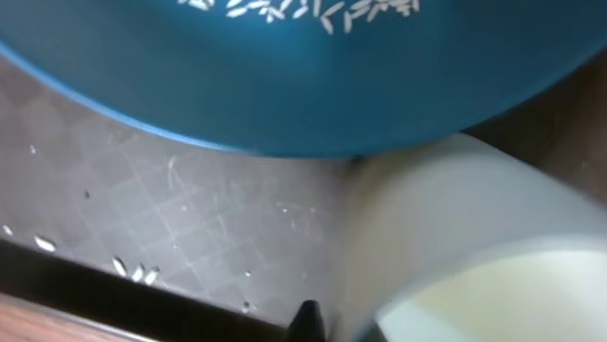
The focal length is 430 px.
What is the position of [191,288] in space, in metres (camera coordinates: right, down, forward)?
(-0.042, 0.045, 0.164)

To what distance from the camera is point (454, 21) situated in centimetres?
12.8

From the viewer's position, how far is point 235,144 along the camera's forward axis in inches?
3.86

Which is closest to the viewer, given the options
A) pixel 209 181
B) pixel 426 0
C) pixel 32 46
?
pixel 32 46

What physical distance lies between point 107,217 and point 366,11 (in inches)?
4.51

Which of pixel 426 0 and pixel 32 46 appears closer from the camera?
pixel 32 46

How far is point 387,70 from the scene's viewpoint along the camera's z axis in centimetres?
12.6

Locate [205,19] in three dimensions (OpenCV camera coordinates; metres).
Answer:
(-0.030, -0.047, 0.134)

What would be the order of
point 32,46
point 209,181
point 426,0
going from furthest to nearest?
1. point 209,181
2. point 426,0
3. point 32,46

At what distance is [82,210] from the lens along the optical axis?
6.15 inches

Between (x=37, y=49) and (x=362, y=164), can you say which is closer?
(x=37, y=49)

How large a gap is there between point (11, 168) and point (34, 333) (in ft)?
0.223

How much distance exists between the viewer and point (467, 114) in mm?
101

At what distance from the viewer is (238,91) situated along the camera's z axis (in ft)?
0.388

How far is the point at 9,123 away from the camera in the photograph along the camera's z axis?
148 mm

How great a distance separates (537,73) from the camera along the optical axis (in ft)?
0.327

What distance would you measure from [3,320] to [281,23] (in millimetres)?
156

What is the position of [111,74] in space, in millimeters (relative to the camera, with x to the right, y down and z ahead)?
(-46, -23, 105)

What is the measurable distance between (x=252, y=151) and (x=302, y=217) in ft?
0.207

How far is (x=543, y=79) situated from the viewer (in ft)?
0.320

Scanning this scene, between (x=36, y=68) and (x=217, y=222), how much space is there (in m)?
0.079

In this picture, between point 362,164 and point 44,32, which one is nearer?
point 44,32
